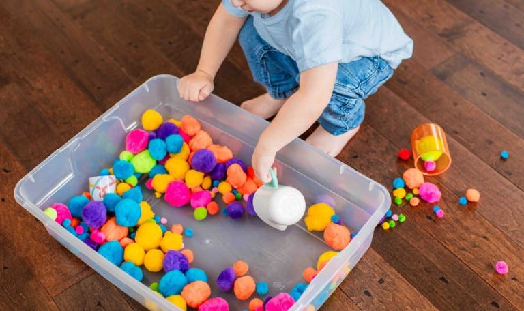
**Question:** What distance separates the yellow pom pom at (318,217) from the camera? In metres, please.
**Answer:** 1.389 metres from the camera.

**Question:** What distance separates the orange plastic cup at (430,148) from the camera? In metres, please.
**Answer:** 1.457 metres from the camera.

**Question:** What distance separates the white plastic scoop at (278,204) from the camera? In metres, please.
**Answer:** 1.339 metres from the camera.

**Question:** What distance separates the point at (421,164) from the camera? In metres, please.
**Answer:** 1.490 metres from the camera.

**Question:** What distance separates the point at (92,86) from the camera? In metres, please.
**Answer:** 1.629 metres from the camera.

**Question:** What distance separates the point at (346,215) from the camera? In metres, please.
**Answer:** 1.411 metres from the camera.

